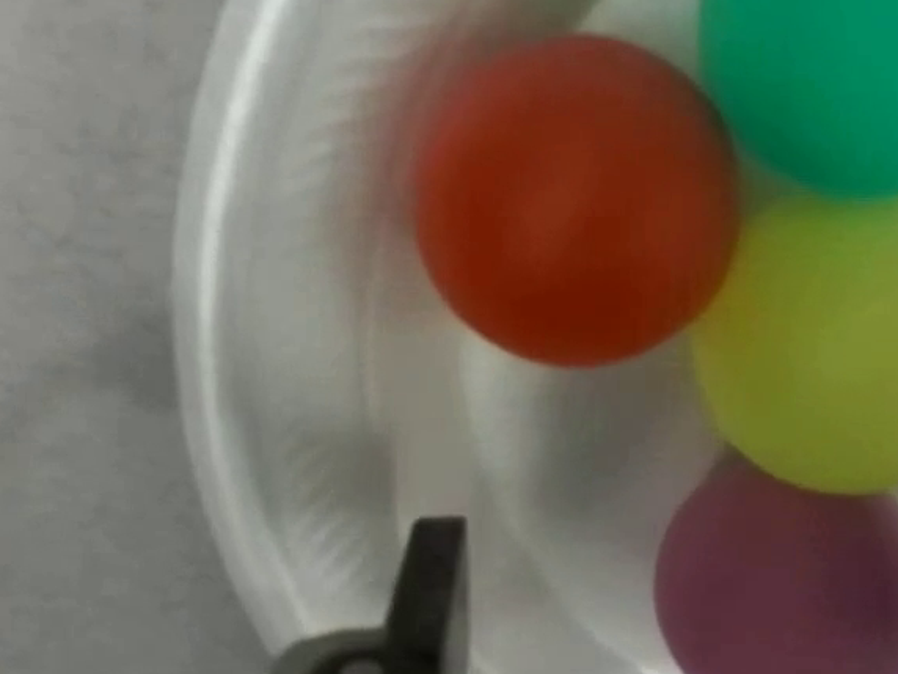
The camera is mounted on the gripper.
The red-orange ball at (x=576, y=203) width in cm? about 3.6 cm
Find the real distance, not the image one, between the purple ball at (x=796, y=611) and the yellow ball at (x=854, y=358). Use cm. about 3.7 cm
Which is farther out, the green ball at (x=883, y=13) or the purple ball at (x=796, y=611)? the purple ball
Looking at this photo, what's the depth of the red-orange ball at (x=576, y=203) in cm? about 12.3 cm
